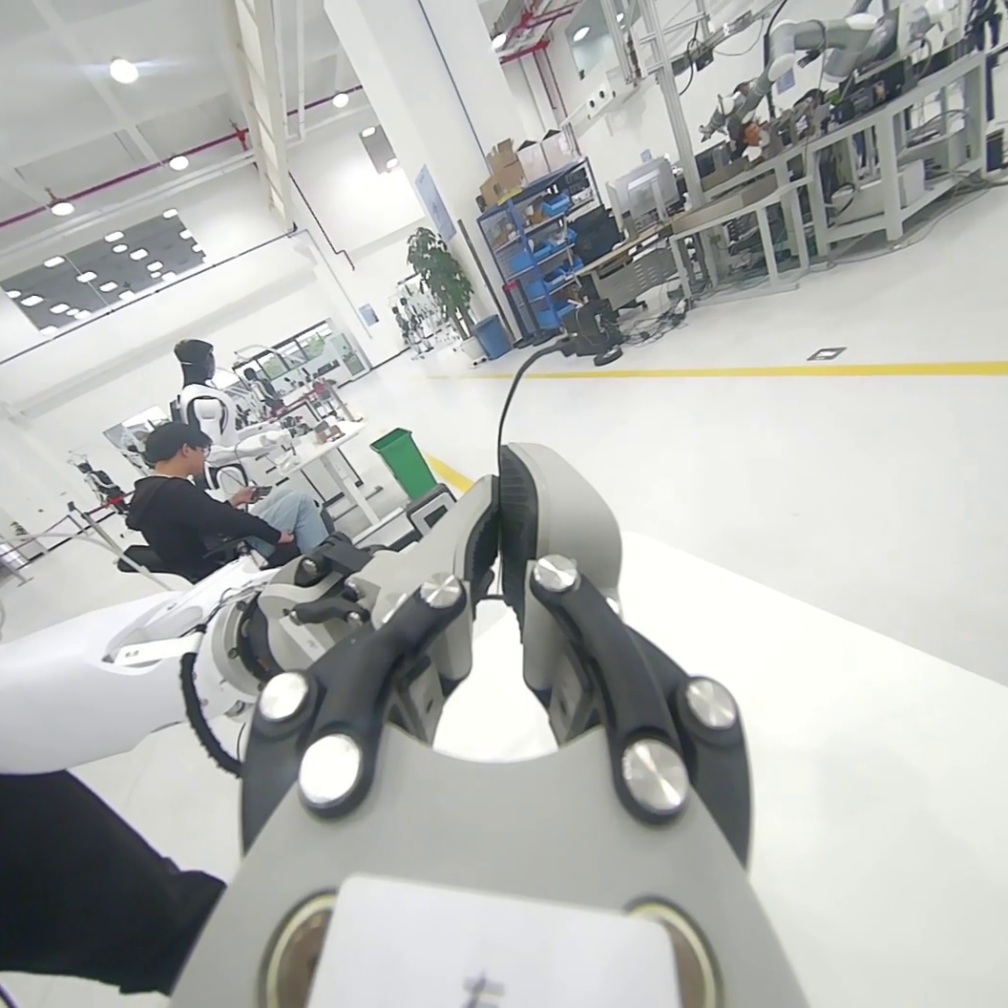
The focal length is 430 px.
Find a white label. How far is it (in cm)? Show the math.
Pixel: (403, 943)
Endpoints: (325, 941), (669, 941)
Span in pixels = 669 - 325 = 344 px
Real span ≈ 3.7 cm
Distance = focal length · real span / span in pixels = 430 · 3.7 / 344 = 4.6 cm
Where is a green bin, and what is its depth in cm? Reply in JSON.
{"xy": [398, 450], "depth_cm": 258.1}
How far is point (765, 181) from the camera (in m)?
3.138
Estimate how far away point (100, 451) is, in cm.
515.0
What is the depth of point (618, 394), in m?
2.885
